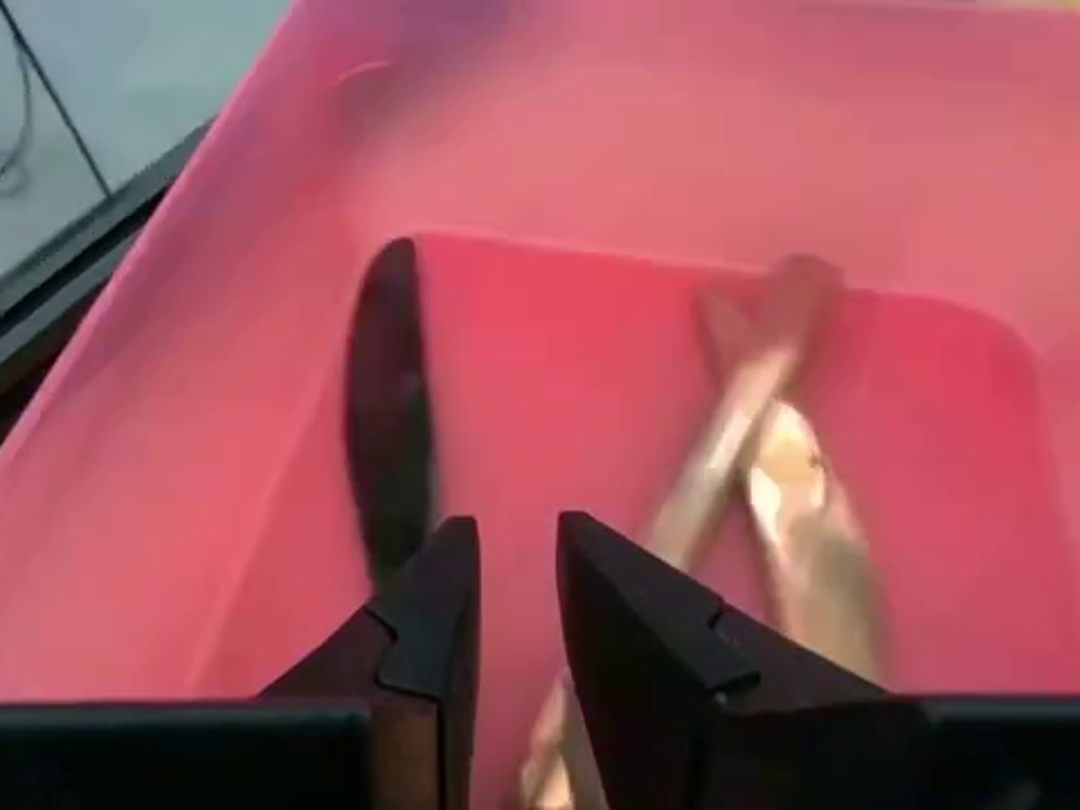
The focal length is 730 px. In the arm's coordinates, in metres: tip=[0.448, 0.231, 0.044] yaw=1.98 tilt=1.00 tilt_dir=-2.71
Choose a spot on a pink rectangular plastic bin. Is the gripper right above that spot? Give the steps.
Pink rectangular plastic bin: pixel (608, 149)
Going straight down, the gripper lands at: (503, 629)
Gap right in the picture ≈ 0.031 m
Gap up in the picture ≈ 0.112 m
Picture right, in the arm's axes = (cos(yaw), sin(yaw)) = (cos(1.98), sin(1.98)) = (-0.398, 0.917)
Picture up, in the arm's axes = (-sin(yaw), cos(yaw)) = (-0.917, -0.398)
Move = gap right * picture right + gap up * picture up = 0.031 * (-0.398, 0.917) + 0.112 * (-0.917, -0.398) = (-0.115, -0.016) m
Goal = tip + move = (0.448, 0.231) + (-0.115, -0.016) = (0.333, 0.215) m
Length of the move = sqrt((-0.115)^2 + (-0.016)^2) = 0.116 m
Lined up (within 0.02 m)? 0.116 >= 0.02, so no
